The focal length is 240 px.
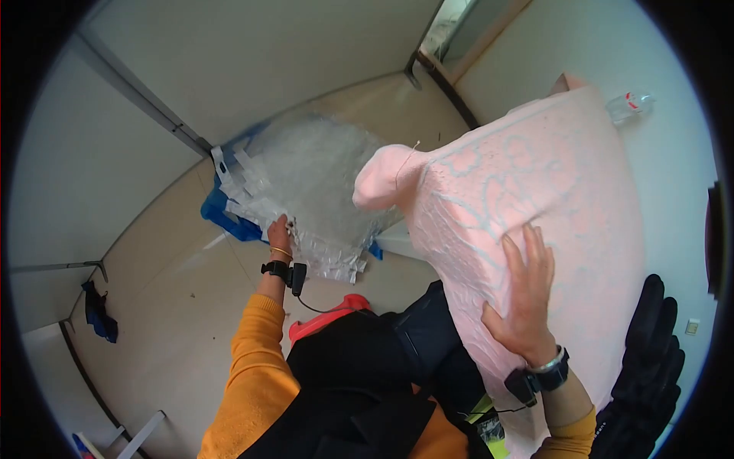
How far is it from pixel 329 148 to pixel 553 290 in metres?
0.805

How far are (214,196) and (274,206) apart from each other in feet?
1.524

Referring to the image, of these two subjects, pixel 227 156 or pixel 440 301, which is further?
pixel 227 156

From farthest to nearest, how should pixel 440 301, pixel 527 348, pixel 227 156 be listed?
pixel 227 156 → pixel 440 301 → pixel 527 348

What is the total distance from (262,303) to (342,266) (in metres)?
0.494

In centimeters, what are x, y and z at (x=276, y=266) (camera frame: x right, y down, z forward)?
(-18.7, 5.6, 46.5)

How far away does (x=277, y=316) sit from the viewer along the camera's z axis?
399mm

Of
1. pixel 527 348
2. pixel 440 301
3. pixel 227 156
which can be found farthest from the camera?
pixel 227 156

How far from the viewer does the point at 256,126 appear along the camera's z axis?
33.05 inches

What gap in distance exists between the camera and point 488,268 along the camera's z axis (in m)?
0.238

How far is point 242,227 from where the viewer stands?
2.760ft

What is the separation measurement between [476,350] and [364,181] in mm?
373

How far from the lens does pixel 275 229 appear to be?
0.504 m

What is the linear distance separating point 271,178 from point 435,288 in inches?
26.99

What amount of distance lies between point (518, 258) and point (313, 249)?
2.287 ft

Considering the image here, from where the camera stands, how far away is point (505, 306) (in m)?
0.242

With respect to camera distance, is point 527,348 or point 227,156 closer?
point 527,348

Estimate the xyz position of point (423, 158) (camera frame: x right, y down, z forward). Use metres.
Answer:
(0.061, -0.086, 0.233)

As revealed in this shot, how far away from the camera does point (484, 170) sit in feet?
0.781

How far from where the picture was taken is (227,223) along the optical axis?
32.36 inches

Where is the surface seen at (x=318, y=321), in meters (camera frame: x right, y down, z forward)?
(-0.167, 0.286, 0.784)

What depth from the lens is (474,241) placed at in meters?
0.234
